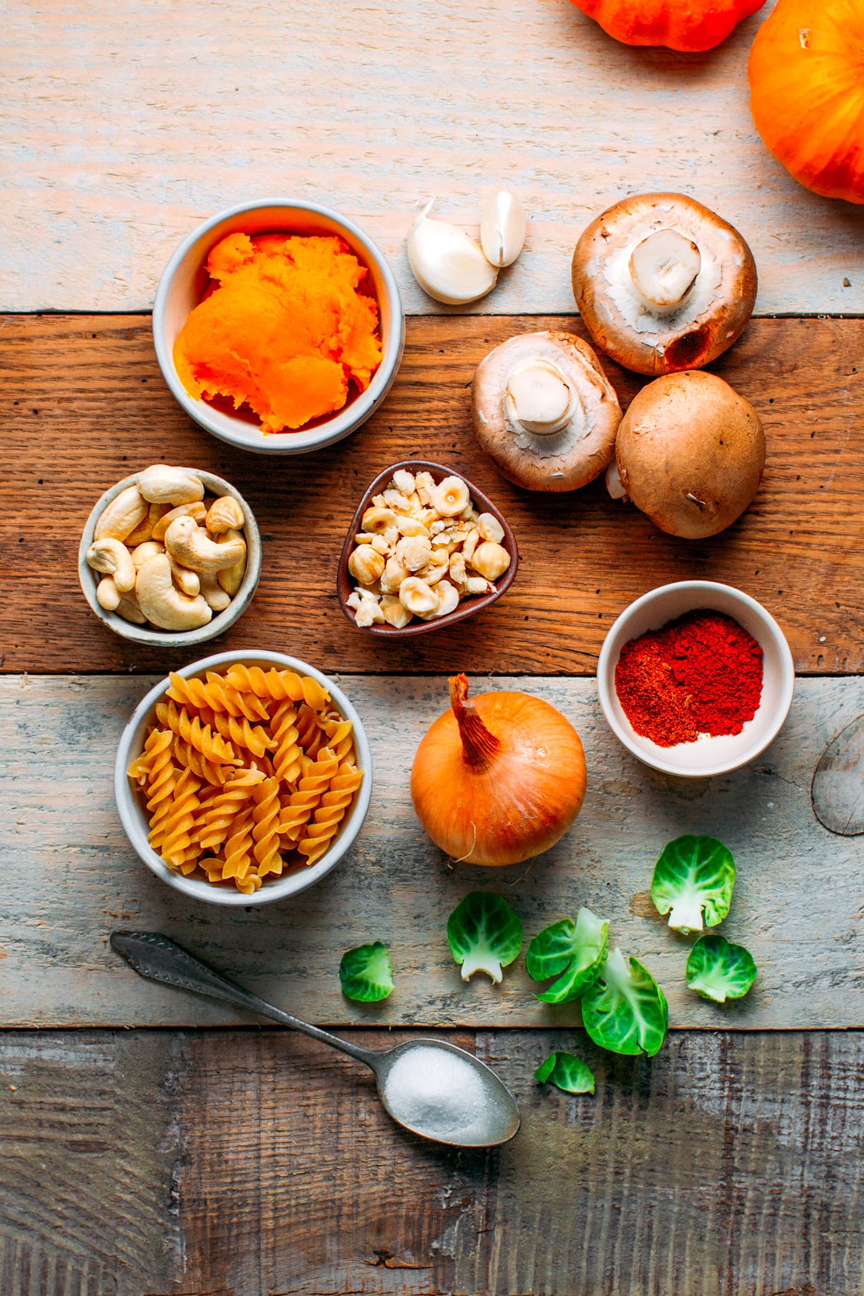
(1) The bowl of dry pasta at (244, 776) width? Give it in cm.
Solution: 8.1 cm.
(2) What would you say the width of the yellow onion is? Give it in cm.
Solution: 5.6 cm.
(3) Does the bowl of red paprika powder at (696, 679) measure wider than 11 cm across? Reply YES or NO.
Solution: NO.
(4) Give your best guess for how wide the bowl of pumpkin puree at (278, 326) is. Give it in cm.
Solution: 8.2 cm.
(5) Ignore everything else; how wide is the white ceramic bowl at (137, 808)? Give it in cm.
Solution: 8.0 cm.
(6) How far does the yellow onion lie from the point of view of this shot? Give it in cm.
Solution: 38.7 cm.
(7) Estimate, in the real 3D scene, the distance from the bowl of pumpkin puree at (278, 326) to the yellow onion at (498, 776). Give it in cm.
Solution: 15.8 cm.
